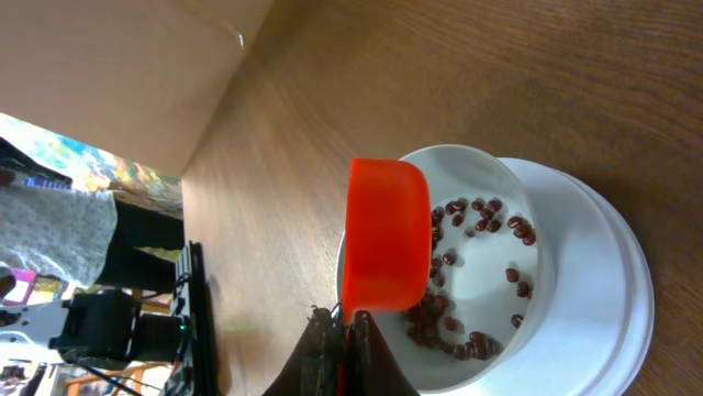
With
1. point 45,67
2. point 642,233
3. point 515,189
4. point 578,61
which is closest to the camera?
point 515,189

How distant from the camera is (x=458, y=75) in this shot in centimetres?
31.3

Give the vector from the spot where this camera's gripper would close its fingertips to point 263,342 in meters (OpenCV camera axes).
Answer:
(-0.098, 0.133, 0.316)

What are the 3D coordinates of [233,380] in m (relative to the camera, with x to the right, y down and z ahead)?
(-0.141, 0.223, 0.433)

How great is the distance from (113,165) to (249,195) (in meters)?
2.56

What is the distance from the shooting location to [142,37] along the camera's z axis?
0.76 metres

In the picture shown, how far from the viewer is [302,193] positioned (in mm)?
448

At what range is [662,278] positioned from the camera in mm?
170

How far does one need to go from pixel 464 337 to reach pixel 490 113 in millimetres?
170

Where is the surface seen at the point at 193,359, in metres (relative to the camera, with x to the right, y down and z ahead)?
(-0.209, 0.218, 0.478)

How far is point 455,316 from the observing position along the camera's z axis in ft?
0.65

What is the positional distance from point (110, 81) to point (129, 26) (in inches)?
5.16

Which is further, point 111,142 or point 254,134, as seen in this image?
point 111,142

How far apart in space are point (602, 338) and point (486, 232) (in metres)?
0.07

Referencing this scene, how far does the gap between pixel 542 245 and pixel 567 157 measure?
0.11 metres

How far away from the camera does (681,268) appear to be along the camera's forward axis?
0.17 metres

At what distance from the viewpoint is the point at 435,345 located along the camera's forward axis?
0.20 meters

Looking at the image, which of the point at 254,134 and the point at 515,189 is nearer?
the point at 515,189

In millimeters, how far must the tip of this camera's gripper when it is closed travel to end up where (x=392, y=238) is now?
27

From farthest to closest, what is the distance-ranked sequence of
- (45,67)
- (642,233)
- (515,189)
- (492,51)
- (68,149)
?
(68,149), (45,67), (492,51), (642,233), (515,189)

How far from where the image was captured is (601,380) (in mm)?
152

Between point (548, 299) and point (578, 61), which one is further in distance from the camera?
point (578, 61)

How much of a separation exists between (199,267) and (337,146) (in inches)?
14.52

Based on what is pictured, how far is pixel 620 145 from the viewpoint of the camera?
0.20m

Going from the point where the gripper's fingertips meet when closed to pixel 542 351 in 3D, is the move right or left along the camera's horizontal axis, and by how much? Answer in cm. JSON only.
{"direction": "right", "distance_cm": 9.0}

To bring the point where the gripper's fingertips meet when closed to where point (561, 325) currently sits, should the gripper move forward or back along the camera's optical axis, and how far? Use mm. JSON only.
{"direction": "forward", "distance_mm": 65}

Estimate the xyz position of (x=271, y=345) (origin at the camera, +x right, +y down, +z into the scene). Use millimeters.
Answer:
(-85, 165, 396)
